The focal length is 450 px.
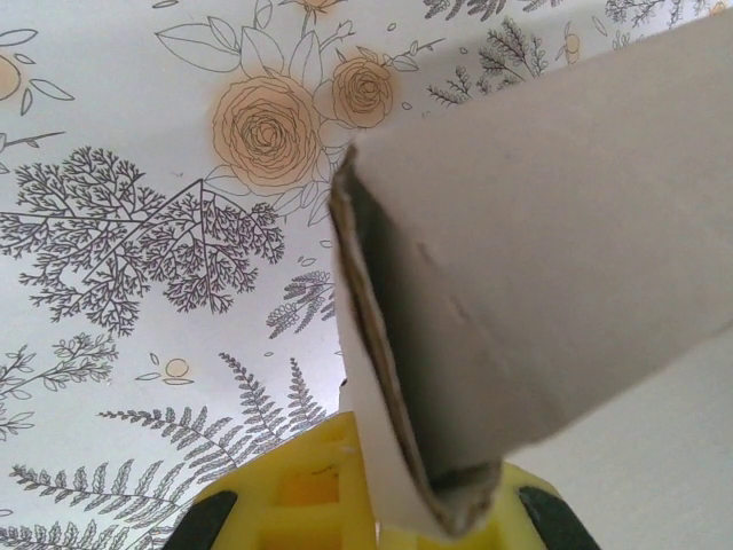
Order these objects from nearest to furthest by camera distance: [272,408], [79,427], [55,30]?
[55,30]
[79,427]
[272,408]

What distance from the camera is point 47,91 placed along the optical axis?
5.07 inches

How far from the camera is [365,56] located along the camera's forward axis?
17.2 cm

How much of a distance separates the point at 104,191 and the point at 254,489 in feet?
0.378

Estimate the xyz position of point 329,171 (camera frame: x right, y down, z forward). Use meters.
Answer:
(-0.016, -0.041, 0.174)

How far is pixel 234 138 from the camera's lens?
0.155 meters

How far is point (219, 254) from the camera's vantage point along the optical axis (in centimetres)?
16.0

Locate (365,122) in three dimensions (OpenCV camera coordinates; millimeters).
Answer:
(-2, -61, 177)

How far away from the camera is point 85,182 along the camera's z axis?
0.450ft

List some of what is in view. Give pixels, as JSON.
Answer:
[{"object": "box", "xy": [538, 229]}]

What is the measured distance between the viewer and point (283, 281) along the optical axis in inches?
6.83

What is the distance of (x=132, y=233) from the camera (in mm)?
146

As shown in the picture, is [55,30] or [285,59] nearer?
[55,30]

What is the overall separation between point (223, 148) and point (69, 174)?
0.155 ft

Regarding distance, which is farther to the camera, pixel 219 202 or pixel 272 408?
pixel 272 408

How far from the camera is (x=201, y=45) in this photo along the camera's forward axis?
5.70 inches

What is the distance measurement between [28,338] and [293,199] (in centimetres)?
9.7

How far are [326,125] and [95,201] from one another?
8.3 cm
